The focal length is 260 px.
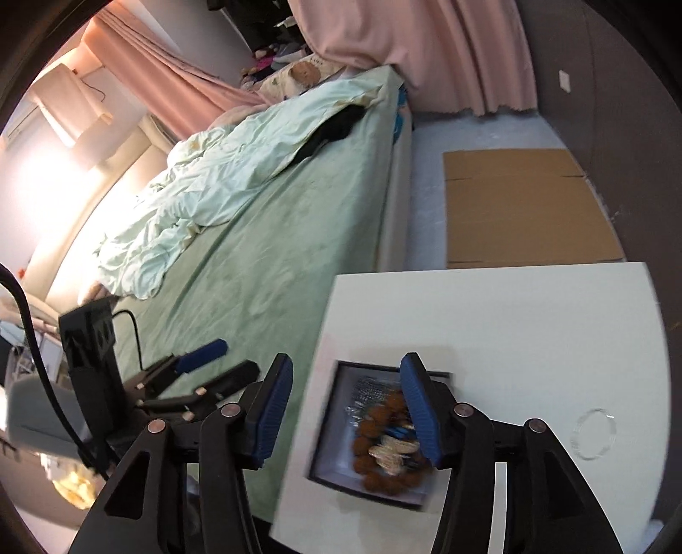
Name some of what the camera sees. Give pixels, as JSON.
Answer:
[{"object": "brown bead bracelet", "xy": [375, 431]}]

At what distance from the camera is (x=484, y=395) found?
0.688 ft

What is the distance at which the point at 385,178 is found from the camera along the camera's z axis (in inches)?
24.36

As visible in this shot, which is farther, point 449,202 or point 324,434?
point 449,202

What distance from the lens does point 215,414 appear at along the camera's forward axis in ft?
0.239

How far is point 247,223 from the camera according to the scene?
56.9 cm

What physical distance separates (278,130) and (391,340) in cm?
82.7

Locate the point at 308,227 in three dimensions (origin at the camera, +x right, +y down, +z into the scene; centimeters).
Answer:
(-6.3, -11.9, 45.8)

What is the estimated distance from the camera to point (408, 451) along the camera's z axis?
19.4cm

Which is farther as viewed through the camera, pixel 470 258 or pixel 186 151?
pixel 186 151

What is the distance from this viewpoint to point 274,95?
51.89 inches

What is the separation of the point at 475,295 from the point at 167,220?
91.3cm

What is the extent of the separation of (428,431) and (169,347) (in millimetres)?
560

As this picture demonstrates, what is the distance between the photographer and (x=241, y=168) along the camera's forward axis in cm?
67.0

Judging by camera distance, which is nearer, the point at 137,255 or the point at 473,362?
the point at 473,362

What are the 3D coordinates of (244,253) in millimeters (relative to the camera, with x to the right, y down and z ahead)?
(-204, -83, 505)

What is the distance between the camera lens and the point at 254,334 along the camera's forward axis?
0.375m

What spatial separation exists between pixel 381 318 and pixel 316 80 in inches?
64.21
